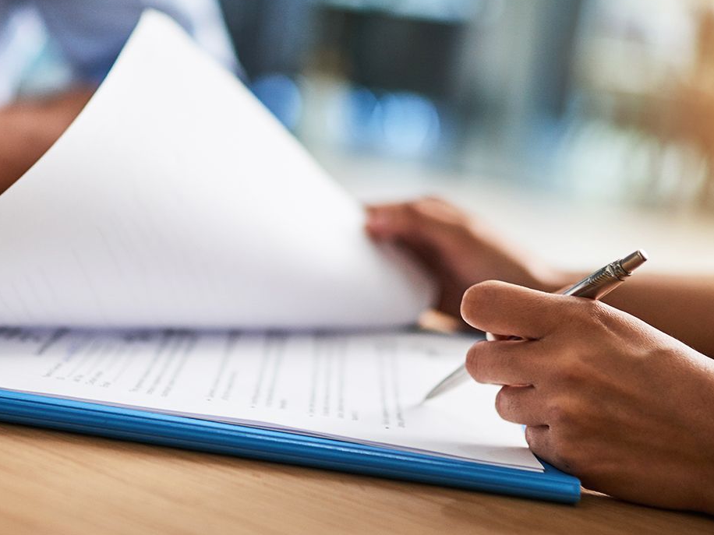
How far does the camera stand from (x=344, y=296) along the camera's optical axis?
59 cm

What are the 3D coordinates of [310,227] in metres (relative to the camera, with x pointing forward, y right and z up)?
(0.59, -0.03, 0.03)

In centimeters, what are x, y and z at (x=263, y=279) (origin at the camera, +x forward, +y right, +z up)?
(55, -6, -1)

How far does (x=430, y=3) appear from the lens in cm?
604

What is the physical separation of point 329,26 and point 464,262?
5982mm

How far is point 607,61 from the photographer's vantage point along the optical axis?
5.67 meters

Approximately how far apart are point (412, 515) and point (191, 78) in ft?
1.04

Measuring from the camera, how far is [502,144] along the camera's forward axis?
5.97m

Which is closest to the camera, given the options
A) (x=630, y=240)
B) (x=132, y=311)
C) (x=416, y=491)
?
(x=416, y=491)

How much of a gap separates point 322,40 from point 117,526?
6.40m

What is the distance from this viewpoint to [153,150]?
0.48 metres

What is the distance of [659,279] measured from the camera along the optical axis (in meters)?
0.63

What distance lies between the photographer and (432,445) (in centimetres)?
39

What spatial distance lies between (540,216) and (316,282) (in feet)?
13.0

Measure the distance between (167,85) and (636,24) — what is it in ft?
18.2

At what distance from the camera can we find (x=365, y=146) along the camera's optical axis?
6.53 meters

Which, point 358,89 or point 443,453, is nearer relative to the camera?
point 443,453

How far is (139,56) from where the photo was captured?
0.49 metres

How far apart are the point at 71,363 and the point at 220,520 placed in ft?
0.52

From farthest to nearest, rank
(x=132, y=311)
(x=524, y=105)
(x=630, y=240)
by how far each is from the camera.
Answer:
(x=524, y=105) > (x=630, y=240) > (x=132, y=311)

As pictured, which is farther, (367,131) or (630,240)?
(367,131)

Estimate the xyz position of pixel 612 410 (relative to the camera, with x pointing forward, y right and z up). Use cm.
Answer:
(39, 11, -6)

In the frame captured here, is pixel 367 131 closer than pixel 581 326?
No
